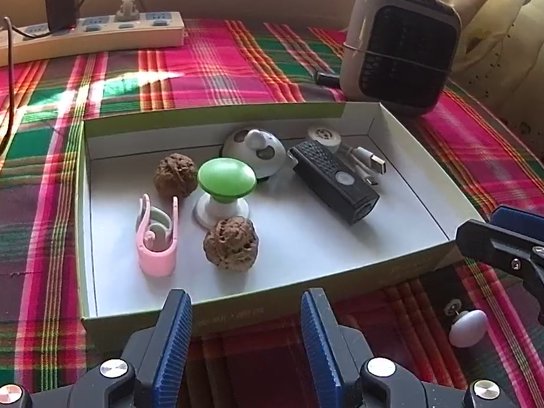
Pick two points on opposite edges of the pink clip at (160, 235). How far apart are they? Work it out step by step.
Actual size ~ 2.2 cm
Edges: (136, 234), (177, 236)
Size in pixels = sqrt((177 - 136)**2 + (236 - 234)**2) = 41 px
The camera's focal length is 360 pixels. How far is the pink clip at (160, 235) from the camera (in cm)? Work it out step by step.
Depth = focal length * actual size / size in pixels = 360 * 2.2 / 41 = 19.3 cm
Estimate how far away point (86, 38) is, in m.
0.361
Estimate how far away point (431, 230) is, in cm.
23.8
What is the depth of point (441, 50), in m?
0.297
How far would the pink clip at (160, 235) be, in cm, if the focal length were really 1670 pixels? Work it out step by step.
Depth = focal length * actual size / size in pixels = 1670 * 2.2 / 41 = 89.6 cm
